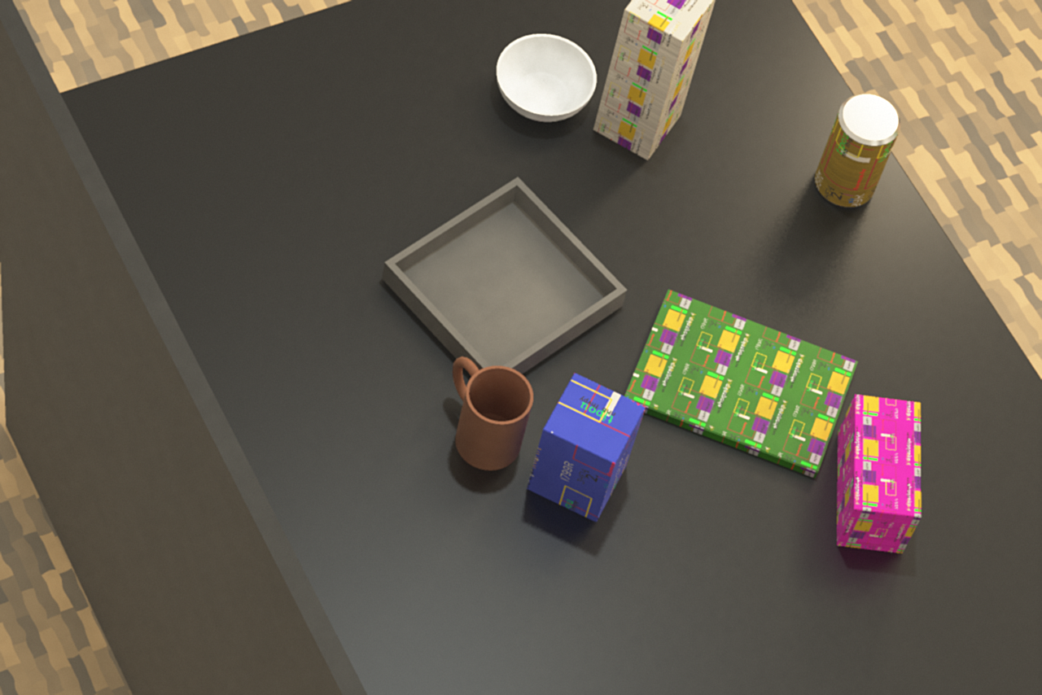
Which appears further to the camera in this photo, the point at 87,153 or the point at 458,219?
the point at 458,219

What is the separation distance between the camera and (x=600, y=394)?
2845 millimetres

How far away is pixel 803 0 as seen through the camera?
13.659 ft

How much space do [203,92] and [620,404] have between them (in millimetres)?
605

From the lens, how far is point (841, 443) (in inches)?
117.00

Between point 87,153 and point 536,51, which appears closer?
point 87,153

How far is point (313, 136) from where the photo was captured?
10.183 feet

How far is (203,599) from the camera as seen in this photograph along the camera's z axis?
2.964 m

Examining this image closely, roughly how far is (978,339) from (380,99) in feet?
2.231

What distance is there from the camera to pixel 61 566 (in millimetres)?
3554

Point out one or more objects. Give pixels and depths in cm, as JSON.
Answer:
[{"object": "mug", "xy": [491, 414], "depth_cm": 295.1}, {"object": "bowl", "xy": [545, 77], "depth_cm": 317.9}]

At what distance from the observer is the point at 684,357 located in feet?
9.863

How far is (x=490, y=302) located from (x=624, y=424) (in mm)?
261

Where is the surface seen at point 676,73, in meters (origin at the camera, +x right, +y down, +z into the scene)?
(0.160, -0.281, 3.032)

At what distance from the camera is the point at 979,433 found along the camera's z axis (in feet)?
9.909

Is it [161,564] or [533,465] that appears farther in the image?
[161,564]

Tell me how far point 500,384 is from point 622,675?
12.24 inches

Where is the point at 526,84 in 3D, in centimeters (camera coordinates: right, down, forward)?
(0.6, -28.3, 317.1)
